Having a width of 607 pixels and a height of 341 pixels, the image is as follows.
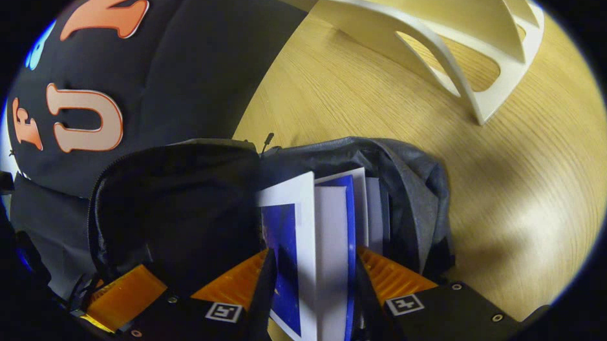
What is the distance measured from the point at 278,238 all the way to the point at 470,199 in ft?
0.529

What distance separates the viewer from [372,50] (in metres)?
0.219

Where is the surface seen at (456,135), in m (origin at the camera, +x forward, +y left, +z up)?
(0.144, -0.135, 0.034)

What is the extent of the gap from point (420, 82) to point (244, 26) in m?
0.434

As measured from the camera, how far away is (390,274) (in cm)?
9.0

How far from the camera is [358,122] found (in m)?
0.236

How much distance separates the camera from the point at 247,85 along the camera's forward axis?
1.740 feet

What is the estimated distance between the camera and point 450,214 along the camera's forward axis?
0.473 feet

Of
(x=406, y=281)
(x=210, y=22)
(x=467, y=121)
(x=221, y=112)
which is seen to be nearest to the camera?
(x=406, y=281)

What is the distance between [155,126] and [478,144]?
0.711 metres

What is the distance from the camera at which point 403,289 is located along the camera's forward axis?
7.4 cm

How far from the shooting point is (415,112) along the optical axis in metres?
0.176

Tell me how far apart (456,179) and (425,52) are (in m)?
0.146

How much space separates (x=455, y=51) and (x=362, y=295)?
234 millimetres

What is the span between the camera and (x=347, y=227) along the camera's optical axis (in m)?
0.113

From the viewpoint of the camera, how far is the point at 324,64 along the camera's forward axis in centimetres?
29.9

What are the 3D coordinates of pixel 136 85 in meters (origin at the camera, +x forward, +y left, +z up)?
(0.359, 0.432, 0.246)

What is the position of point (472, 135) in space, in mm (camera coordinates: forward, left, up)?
(132, -146, 33)

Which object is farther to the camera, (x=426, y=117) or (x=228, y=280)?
(x=426, y=117)

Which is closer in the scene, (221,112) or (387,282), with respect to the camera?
(387,282)

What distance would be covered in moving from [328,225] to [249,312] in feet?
0.216

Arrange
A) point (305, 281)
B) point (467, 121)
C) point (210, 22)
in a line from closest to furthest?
point (305, 281), point (467, 121), point (210, 22)

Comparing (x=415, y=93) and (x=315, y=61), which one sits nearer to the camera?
(x=415, y=93)
